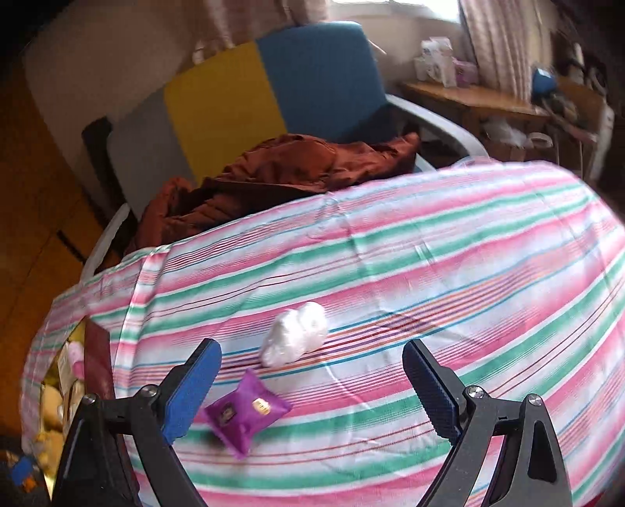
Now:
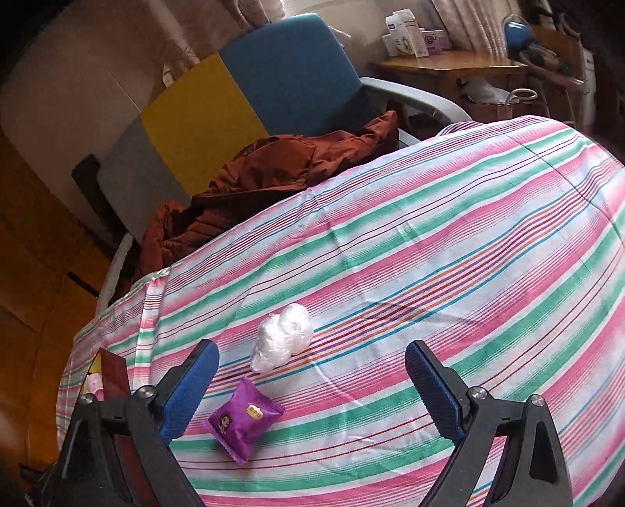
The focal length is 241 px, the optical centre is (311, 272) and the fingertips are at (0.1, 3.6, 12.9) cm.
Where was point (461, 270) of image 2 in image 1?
[469, 294]
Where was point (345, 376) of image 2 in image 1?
[355, 379]
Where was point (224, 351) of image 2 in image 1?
[228, 340]
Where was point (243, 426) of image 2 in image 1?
[247, 420]
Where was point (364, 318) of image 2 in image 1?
[378, 326]
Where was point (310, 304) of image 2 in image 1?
[325, 304]
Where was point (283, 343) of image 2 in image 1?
[300, 339]
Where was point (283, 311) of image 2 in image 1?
[301, 308]
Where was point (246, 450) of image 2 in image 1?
[247, 444]
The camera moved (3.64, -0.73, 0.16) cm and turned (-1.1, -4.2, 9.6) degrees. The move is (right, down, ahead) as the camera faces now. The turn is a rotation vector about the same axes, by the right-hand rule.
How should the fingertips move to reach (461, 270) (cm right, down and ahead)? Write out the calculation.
In image 1: (469, 294)
Lens distortion: too large to triangulate
Depth by eye ≈ 18.2 cm
Right of the camera ≈ 13.2 cm
Down from the camera ≈ -0.2 cm
Offset = (right, down, depth) - fingertips = (13.2, -0.2, 18.2) - (0.1, 3.6, 12.9) = (13.1, -3.8, 5.3) cm
Would the fingertips close on that exact spot? no
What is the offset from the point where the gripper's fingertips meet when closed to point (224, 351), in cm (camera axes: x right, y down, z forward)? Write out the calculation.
In image 1: (228, 340)
Lens distortion: too large to triangulate
Depth by eye ≈ 23.9 cm
Right of the camera ≈ -9.4 cm
Down from the camera ≈ 8.5 cm
Offset = (right, down, depth) - fingertips = (-9.4, 8.5, 23.9) - (0.1, 3.6, 12.9) = (-9.5, 4.9, 11.0) cm
Would the fingertips close on that exact spot? no
